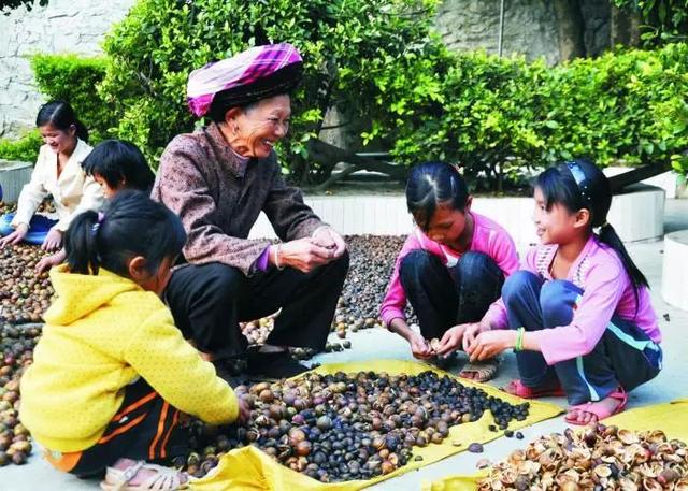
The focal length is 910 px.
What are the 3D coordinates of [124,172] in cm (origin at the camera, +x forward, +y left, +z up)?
(482, 116, 39)

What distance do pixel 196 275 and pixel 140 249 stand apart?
891 millimetres

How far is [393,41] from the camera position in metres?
7.99

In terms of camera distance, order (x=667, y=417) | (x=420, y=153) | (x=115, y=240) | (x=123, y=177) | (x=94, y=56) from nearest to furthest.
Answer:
(x=115, y=240) → (x=667, y=417) → (x=123, y=177) → (x=420, y=153) → (x=94, y=56)

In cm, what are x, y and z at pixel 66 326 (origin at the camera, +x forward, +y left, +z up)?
(299, 91, -26)

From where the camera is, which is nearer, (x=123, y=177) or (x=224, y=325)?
(x=224, y=325)

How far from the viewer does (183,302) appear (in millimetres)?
3889

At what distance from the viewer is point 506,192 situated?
28.1 ft

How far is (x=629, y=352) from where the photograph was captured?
3.72m

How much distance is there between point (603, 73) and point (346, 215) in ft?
8.63

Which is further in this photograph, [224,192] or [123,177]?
[123,177]

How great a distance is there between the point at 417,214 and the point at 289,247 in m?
0.57

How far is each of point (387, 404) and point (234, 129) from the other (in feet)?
4.53

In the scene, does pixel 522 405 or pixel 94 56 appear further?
pixel 94 56

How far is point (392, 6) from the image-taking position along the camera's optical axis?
844 centimetres

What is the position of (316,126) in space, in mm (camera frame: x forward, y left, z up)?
(8336, 251, 1091)

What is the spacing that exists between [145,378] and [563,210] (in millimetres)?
1766

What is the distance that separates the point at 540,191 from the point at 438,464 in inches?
46.5

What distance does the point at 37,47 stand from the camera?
13336 millimetres

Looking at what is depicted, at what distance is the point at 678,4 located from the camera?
6.34 m

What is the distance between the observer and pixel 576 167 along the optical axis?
3.66 m

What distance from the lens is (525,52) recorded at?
12.6m

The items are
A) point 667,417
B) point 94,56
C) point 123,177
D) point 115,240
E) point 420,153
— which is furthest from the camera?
point 94,56
